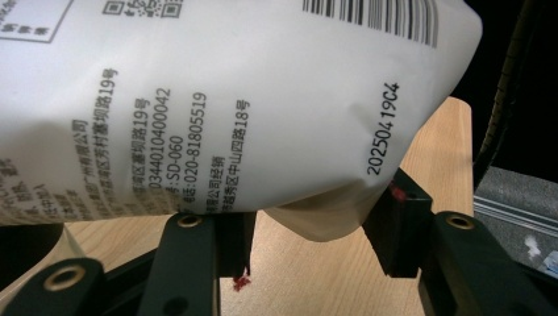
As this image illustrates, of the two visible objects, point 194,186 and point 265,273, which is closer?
point 194,186

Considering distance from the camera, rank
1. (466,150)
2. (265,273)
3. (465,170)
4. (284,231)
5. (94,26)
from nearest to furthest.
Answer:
(94,26), (265,273), (284,231), (465,170), (466,150)

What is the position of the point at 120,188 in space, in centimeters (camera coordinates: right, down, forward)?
(-3.4, 0.6, 6.1)

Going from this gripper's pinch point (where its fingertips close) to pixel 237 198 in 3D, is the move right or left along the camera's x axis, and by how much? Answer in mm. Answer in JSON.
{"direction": "left", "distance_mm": 19}

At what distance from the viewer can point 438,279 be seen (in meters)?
0.07

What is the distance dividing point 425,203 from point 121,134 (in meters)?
0.07

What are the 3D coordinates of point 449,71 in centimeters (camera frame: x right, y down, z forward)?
(4.0, -2.0, 6.6)

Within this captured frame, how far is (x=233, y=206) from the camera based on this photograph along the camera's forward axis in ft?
0.22

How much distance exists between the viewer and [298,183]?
6.2 cm

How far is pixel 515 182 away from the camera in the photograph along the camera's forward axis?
1.04 metres

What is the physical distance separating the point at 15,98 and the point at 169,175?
3.0cm

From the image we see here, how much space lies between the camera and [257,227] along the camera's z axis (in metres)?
0.18

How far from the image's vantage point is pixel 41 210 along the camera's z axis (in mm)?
61

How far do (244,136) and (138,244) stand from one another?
5.92 inches

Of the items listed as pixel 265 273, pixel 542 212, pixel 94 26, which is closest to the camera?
pixel 94 26

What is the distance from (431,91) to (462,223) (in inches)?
1.26

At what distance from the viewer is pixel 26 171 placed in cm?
5.6

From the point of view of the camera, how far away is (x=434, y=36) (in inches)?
2.55

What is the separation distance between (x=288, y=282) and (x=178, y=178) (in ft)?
0.38

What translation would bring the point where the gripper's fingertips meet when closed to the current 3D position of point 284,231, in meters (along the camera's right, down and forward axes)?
(-0.006, 0.039, 0.068)

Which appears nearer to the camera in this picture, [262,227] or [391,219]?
[391,219]

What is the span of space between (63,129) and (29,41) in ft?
0.06

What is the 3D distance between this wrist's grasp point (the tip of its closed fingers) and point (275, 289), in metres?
0.07

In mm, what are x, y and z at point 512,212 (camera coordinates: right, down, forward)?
(767, 178, 932)

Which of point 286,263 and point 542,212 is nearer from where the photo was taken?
point 286,263

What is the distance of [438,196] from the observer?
206 mm

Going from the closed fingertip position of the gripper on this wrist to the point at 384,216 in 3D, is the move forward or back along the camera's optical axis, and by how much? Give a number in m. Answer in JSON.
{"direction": "back", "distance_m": 0.039}
